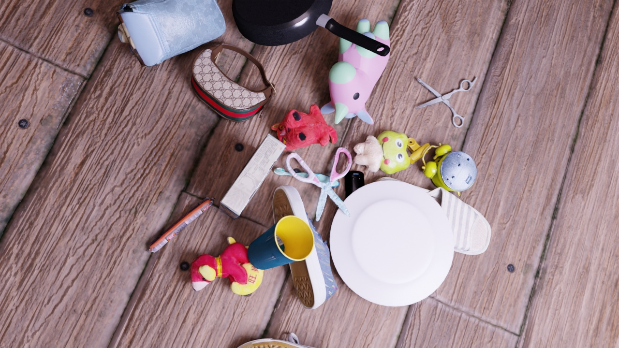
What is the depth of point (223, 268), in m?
0.781
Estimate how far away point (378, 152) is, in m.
0.888
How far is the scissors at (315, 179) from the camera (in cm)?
87.3
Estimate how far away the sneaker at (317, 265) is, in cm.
83.9
